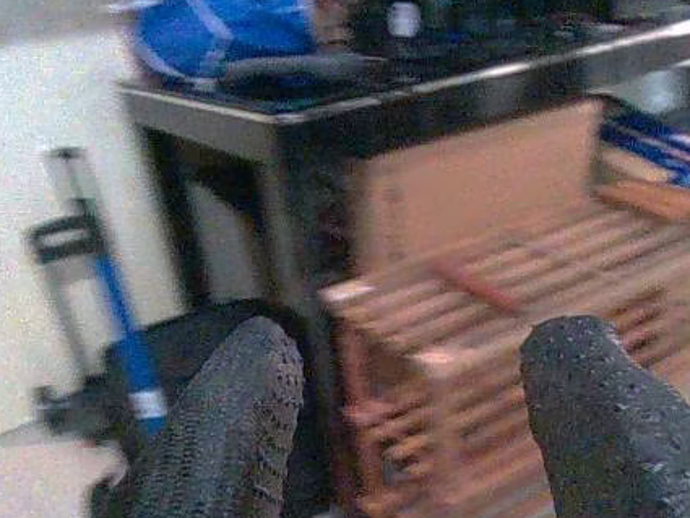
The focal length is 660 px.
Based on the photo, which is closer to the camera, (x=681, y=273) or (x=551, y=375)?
(x=551, y=375)

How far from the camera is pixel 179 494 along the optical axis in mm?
64

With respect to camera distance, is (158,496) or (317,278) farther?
(317,278)

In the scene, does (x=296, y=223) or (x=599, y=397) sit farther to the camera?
(x=296, y=223)

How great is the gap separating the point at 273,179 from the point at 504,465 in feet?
1.54

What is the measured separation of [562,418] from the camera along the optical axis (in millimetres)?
80

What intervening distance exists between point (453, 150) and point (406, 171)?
85mm

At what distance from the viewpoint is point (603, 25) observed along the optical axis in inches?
41.58

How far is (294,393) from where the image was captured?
9.4 centimetres

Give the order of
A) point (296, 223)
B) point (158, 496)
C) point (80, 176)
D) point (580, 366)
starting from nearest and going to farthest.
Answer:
point (158, 496) → point (580, 366) → point (80, 176) → point (296, 223)

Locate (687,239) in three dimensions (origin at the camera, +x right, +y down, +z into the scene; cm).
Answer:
(46.6, -2.6, 89.8)

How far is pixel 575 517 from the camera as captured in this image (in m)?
0.07

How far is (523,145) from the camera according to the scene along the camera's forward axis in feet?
3.35

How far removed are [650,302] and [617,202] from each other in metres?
0.21

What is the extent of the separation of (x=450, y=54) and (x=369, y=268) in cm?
35.3

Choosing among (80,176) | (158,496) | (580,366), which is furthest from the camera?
(80,176)

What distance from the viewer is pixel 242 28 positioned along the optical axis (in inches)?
42.38

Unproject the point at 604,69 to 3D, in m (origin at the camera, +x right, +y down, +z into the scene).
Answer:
(0.406, -0.296, 1.053)

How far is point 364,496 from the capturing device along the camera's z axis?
0.98 m

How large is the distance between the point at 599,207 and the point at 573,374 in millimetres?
1001

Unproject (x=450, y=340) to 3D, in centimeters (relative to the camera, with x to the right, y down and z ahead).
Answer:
(11.9, 9.2, 74.8)

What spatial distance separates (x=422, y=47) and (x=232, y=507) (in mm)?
1003

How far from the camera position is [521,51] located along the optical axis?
1.01m
